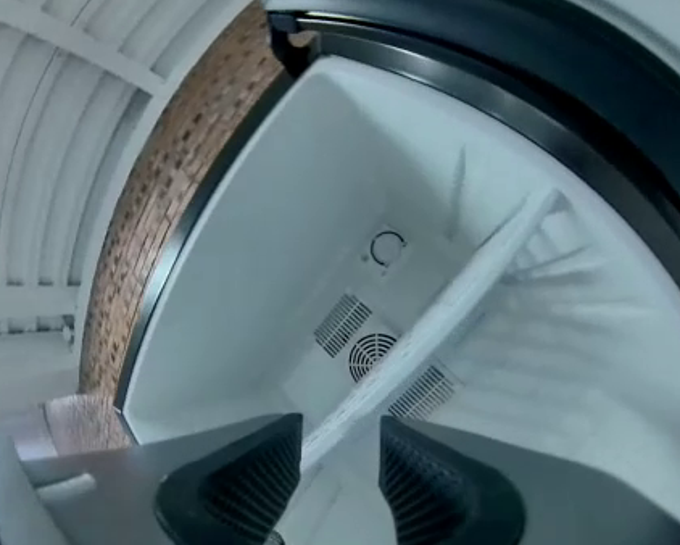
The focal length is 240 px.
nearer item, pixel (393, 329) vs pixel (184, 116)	pixel (393, 329)
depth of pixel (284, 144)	15.1 centimetres
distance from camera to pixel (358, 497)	25.2 centimetres
